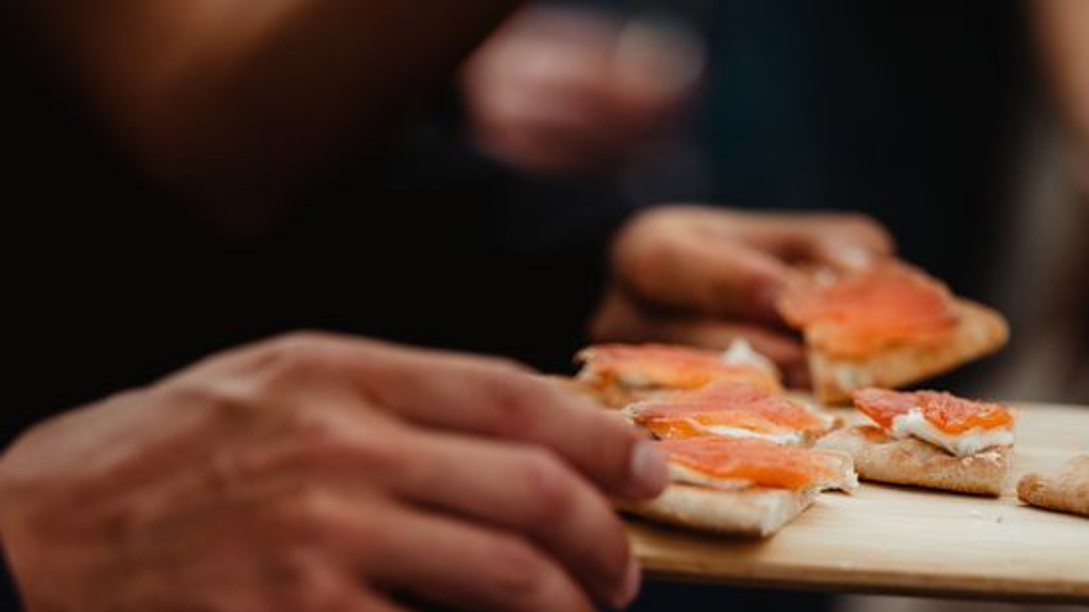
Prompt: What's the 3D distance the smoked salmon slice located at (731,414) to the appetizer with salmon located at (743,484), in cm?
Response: 4.9 cm or so.

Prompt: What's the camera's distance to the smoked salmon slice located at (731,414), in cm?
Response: I'd estimate 55.5 cm.

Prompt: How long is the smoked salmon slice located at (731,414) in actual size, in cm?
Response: I make the smoked salmon slice located at (731,414) about 5.8 cm.

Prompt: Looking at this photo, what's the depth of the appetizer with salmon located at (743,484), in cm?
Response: 51.0 cm or so.

